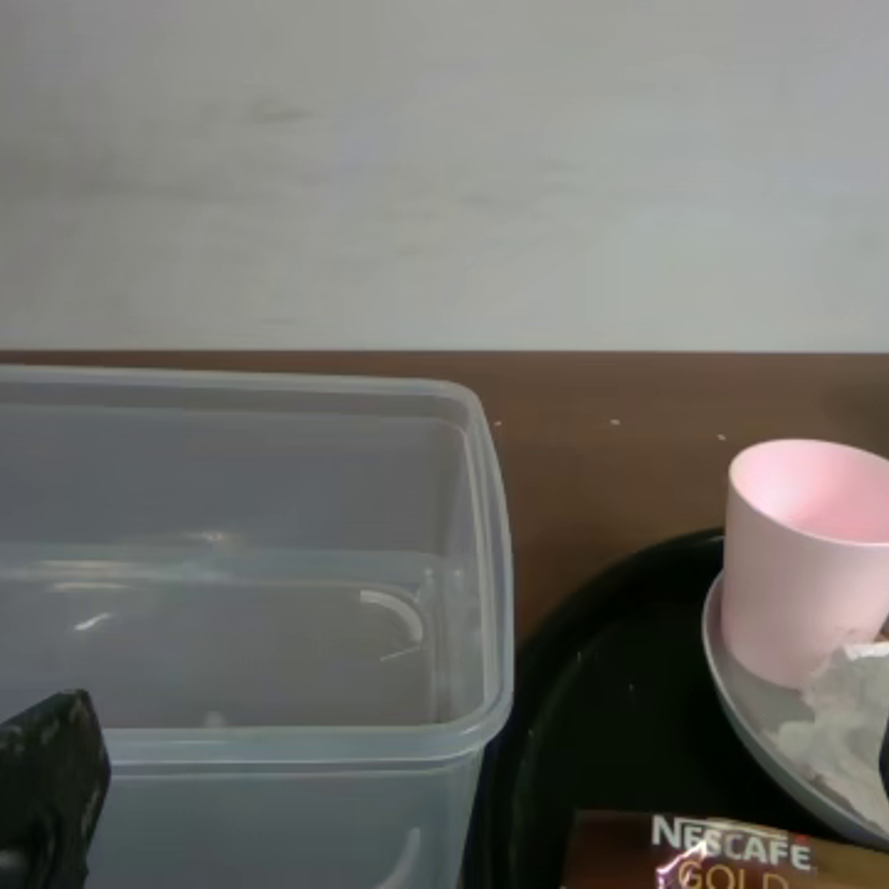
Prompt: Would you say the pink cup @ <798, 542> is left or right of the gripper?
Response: Right.

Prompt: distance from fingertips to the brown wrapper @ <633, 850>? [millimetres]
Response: 192mm.

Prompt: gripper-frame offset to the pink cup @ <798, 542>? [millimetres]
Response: 109mm to the right / 87mm down / 176mm forward.

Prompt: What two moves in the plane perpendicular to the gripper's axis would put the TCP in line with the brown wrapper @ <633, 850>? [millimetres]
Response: 43mm to the right / 157mm down.

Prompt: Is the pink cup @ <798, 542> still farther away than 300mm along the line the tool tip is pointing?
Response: Nope.

